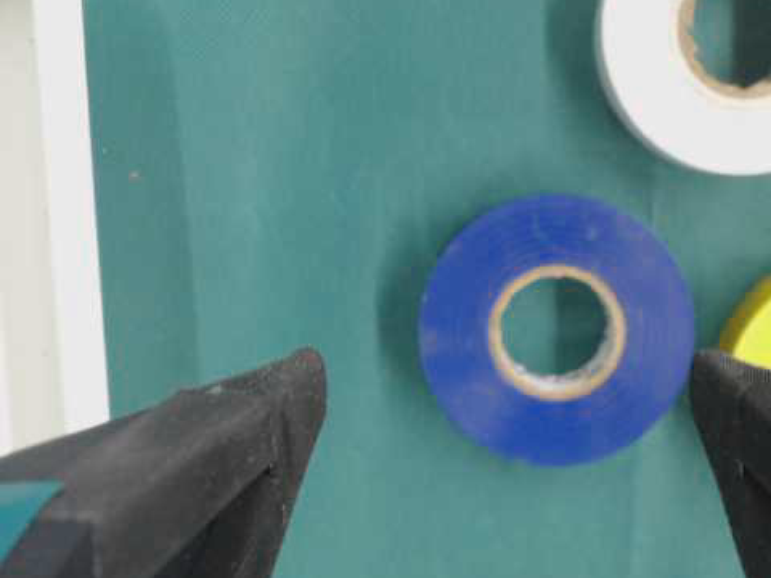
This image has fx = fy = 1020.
Q: Give me the range from the camera to the blue tape at 526,235.
A: 27 centimetres
Q: Ignore everything else; how wide is the blue tape at 526,235?
A: 7 centimetres
